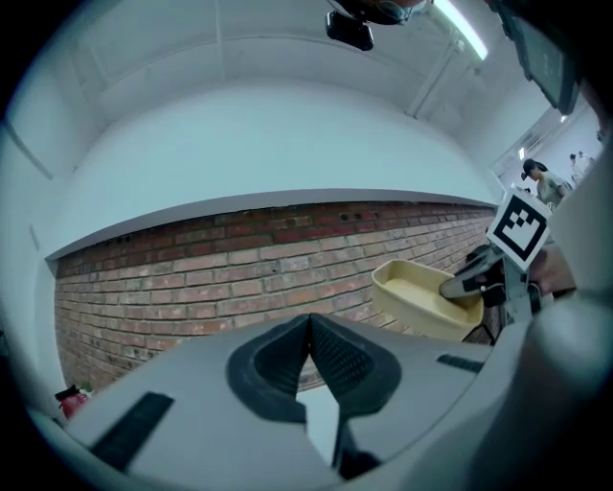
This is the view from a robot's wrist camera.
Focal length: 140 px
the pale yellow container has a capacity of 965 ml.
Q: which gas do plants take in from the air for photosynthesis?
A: carbon dioxide
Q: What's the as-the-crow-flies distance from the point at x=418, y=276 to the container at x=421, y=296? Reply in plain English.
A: Approximately 38 millimetres.
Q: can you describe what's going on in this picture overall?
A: it's a fisheye view from a gripper, with its dark jaws at the bottom and a wall that's white above and brick below. on the right, another gripper with a black and white square marker is at a pale yellow open container. a person in a dark cap is visible in the background.
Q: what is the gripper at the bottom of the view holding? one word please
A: nothing
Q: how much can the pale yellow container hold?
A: 965 ml
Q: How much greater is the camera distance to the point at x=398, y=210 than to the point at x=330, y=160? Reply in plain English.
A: The point at x=398, y=210 sits 166 millimetres further back.
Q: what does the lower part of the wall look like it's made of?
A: bricks
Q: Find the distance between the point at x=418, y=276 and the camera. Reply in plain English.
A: 223 millimetres from the camera.
